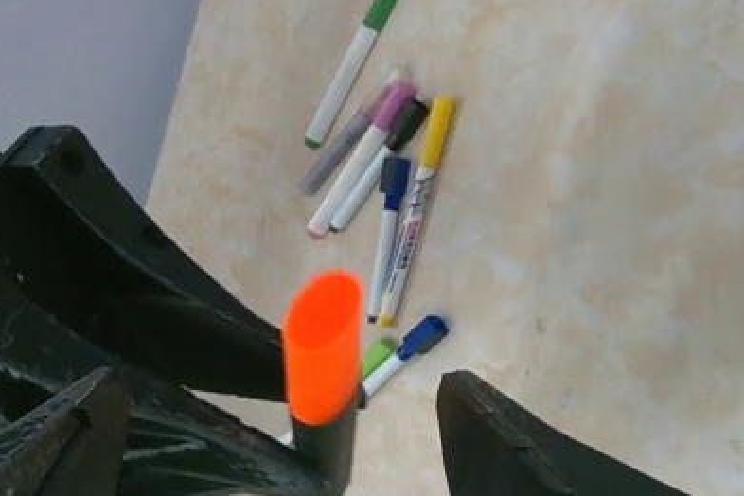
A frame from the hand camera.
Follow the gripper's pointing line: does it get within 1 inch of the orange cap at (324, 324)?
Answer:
yes
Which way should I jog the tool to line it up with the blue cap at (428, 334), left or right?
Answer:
right
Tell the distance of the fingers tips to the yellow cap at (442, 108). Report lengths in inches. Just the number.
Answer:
12.5
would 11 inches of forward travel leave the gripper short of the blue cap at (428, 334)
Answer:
no
